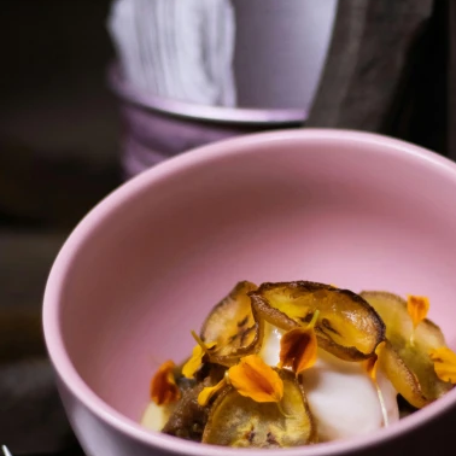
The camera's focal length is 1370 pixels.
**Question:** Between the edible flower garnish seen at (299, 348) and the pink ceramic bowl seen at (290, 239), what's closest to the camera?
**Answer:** The edible flower garnish

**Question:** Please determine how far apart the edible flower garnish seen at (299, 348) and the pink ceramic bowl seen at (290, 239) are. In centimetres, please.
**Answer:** Approximately 8.7 cm

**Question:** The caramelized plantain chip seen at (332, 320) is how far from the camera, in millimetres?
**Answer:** Approximately 417 mm

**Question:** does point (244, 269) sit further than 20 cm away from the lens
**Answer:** Yes

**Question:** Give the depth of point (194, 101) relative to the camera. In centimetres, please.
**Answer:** Approximately 56.6 cm

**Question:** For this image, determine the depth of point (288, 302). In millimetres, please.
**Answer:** Approximately 419 mm

